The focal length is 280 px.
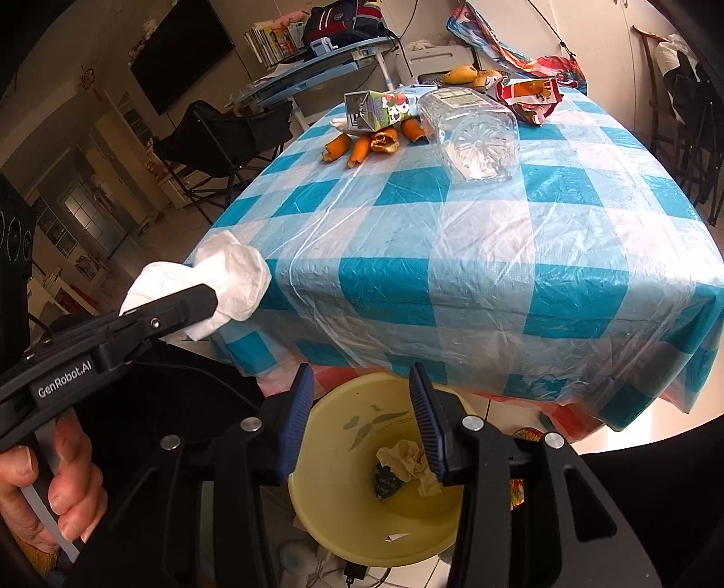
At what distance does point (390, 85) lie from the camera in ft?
3.434

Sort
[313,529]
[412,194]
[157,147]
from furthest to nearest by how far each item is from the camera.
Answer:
[157,147]
[313,529]
[412,194]

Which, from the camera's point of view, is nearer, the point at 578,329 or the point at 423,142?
the point at 578,329

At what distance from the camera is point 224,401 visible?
323 millimetres

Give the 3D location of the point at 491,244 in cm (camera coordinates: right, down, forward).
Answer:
(6.8, -3.1, 13.3)

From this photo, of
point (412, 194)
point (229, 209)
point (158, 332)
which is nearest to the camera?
point (158, 332)

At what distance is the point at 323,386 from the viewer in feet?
1.304

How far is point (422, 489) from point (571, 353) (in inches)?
13.32

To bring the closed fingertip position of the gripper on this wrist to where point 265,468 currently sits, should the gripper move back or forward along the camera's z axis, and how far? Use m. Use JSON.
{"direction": "back", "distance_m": 0.066}

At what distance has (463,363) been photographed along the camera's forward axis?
20.4 cm

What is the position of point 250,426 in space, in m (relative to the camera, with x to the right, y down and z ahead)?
(-0.035, 0.038, 0.075)

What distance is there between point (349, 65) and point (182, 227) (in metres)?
2.039

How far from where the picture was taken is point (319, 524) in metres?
0.227

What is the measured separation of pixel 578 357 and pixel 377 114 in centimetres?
27.0

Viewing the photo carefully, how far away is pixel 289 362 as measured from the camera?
0.353m

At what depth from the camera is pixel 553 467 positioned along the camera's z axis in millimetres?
51

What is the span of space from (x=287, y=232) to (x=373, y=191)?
7.7cm

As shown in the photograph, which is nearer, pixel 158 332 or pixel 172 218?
pixel 158 332

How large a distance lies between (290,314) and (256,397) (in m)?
0.219

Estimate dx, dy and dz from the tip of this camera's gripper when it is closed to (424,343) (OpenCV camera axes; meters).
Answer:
(0.044, -0.007, 0.069)

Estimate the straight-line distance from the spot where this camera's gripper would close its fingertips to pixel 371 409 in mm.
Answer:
259

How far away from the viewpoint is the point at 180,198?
2.229 meters

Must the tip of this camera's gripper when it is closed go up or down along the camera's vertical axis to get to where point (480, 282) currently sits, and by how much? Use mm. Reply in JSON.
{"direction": "up", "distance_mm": 47}

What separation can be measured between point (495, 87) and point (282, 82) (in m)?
1.231

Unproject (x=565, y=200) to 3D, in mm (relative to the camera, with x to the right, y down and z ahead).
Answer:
(128, -65, 133)

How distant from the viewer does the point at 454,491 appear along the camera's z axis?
366mm

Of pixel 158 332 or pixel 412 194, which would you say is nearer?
pixel 158 332
